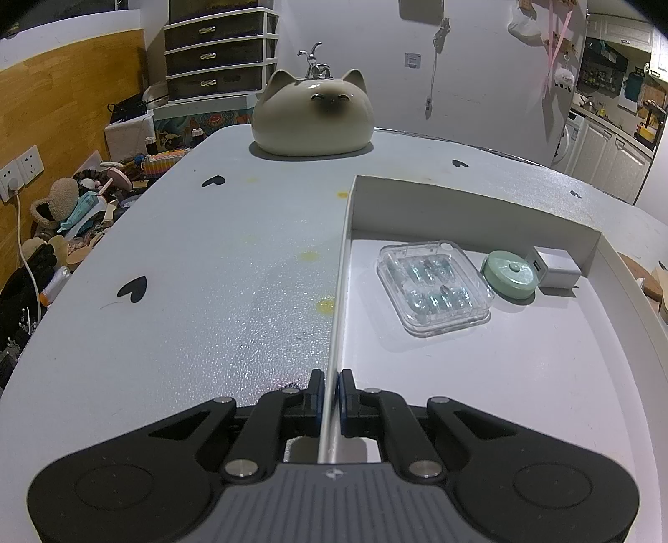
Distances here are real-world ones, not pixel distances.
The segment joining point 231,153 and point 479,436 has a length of 45 cm.
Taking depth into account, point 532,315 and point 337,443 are 18 cm apart.
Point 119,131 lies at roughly 71 cm from the camera.
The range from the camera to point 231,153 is 39 cm.
